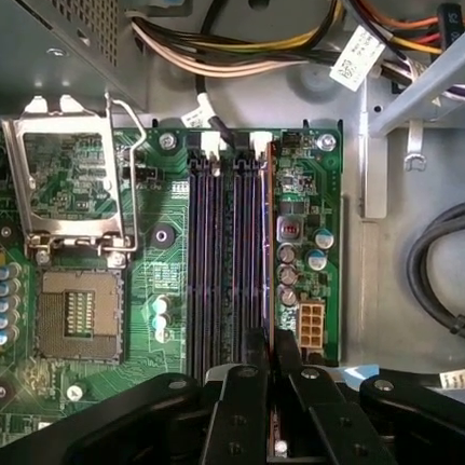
What's the actual width across the open CPU socket in centimeters? Answer: 3.9
What distance is the ram from the camera at in centimeters? Answer: 15.1
What's the depth of the open CPU socket in this frame in centimeters? Answer: 19.6
